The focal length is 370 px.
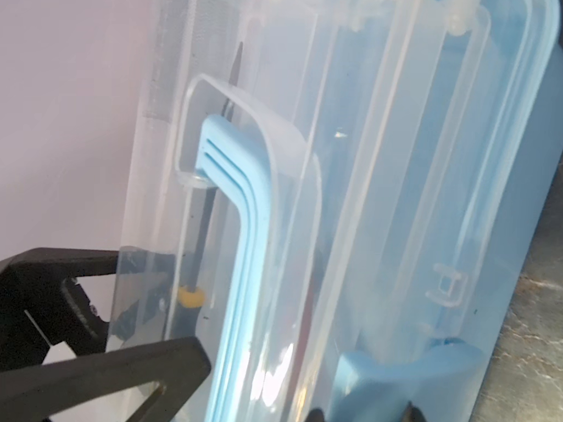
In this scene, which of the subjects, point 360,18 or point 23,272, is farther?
point 23,272

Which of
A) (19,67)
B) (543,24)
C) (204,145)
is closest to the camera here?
(543,24)

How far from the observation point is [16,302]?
0.19 meters

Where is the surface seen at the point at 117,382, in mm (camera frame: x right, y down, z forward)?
(-49, 50, 127)

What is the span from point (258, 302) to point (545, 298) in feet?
0.41

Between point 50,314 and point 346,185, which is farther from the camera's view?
point 50,314

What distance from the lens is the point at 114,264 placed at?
0.679ft

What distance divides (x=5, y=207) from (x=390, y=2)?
649 mm

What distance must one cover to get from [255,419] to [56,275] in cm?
12.4

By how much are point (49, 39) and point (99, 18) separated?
0.07m

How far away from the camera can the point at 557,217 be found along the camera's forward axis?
0.461 feet

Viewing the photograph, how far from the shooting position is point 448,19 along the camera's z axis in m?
0.08

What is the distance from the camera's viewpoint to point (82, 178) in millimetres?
628

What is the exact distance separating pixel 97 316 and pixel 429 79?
7.50 inches

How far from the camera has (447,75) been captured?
8.6 centimetres

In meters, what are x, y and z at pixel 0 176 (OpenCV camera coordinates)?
(-0.367, -0.041, 0.593)

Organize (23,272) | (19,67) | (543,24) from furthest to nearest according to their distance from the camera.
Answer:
(19,67)
(23,272)
(543,24)

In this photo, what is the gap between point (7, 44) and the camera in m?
0.58

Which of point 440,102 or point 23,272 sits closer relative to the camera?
point 440,102

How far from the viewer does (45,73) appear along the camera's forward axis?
0.59m

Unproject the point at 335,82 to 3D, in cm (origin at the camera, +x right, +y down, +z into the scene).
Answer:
(1.5, -3.1, 9.6)

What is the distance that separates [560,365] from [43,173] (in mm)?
658

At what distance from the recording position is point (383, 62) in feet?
0.27
